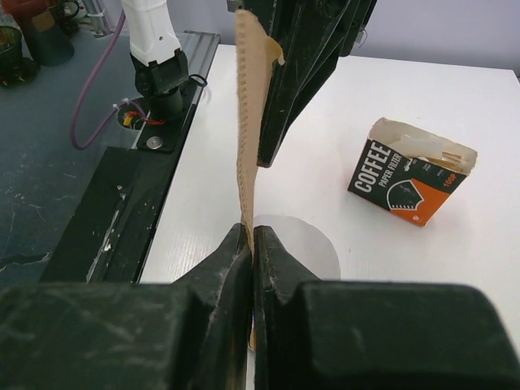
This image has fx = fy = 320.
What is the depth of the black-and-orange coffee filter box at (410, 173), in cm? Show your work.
Actual span ≈ 12.9 cm
Edge pixels: (362, 154), (453, 190)
Span in the image = √((453 − 362)² + (190 − 154)²) = 98 px
Distance from the camera = focal length × actual span ÷ span in the image = 320 × 12.9 ÷ 98 = 42.1 cm
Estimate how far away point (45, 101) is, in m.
0.66
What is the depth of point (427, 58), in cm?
76.5
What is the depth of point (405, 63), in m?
0.74
